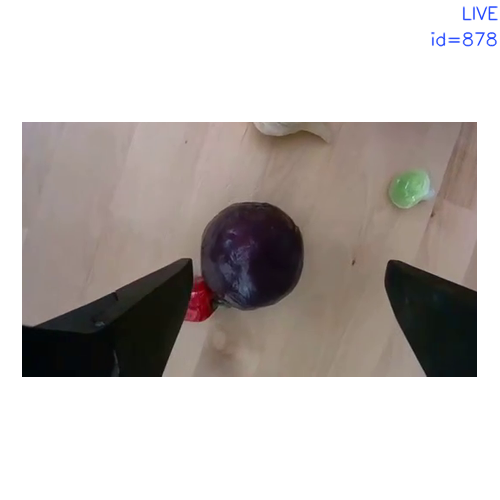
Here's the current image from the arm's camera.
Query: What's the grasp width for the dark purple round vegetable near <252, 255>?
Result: 0.061 meters
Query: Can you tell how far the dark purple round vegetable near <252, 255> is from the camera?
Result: 0.156 meters
